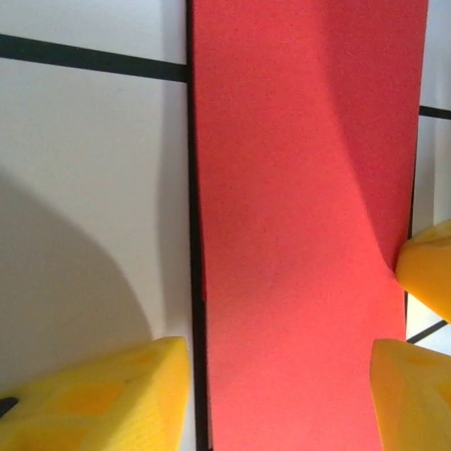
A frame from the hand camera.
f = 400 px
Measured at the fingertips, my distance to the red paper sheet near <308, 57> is 8.2 centimeters.
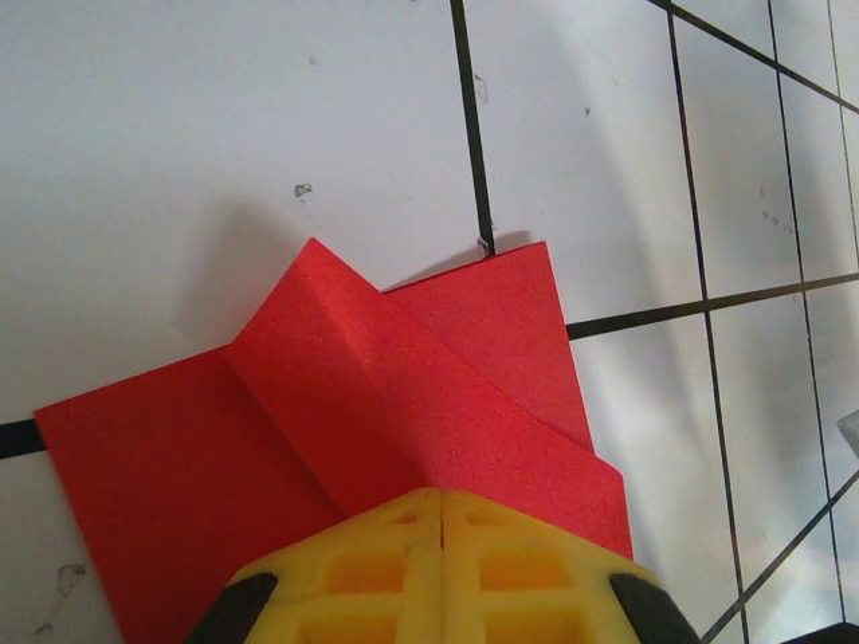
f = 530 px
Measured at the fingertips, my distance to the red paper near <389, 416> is 2.0 centimeters.
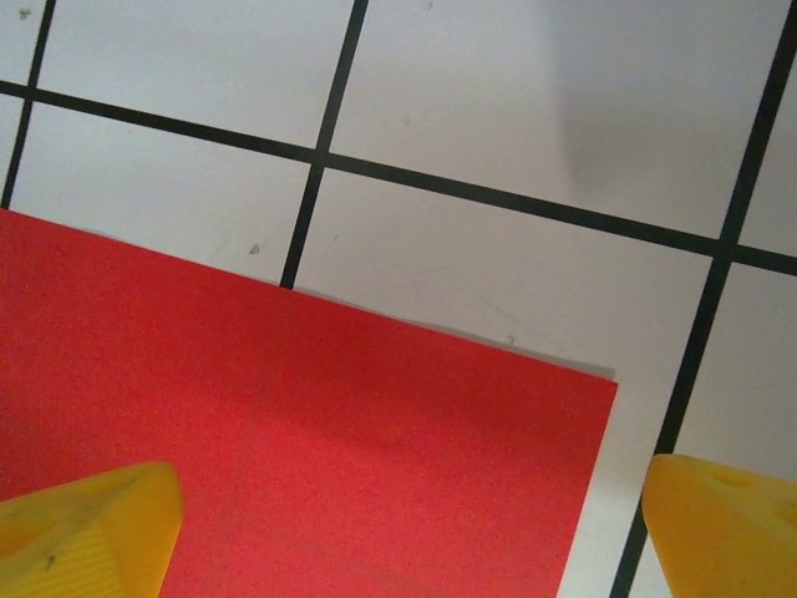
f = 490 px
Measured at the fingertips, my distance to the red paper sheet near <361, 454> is 3.6 centimeters.
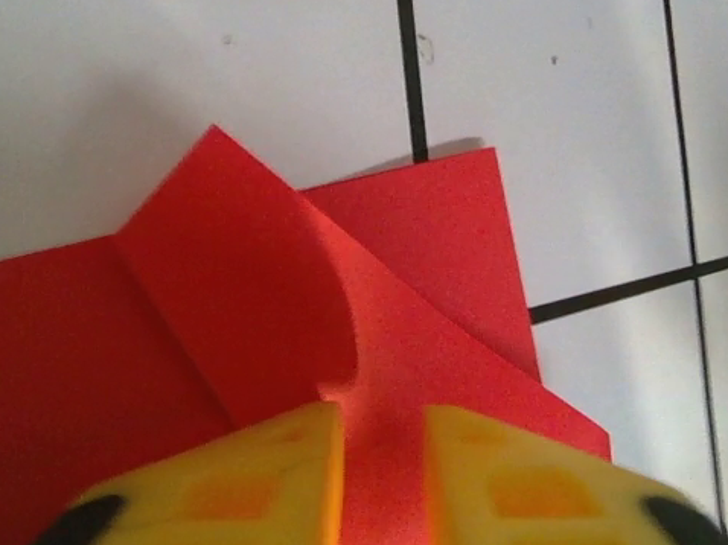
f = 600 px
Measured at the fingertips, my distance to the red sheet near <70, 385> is 4.5 centimeters.
